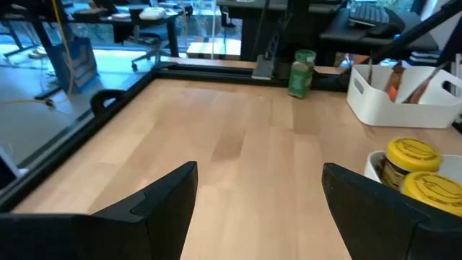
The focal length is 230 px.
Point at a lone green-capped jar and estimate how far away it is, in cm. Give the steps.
Pixel: (302, 72)
Endpoints: (297, 97), (305, 49)
Apparent span = √((305 - 297)² + (97 - 49)²) = 49 px
Physical span ≈ 11.2 cm
Depth = focal length · physical span / apparent span = 230 · 11.2 / 49 = 52.6 cm
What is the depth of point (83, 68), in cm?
250.8
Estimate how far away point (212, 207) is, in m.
0.323
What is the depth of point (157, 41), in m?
2.894
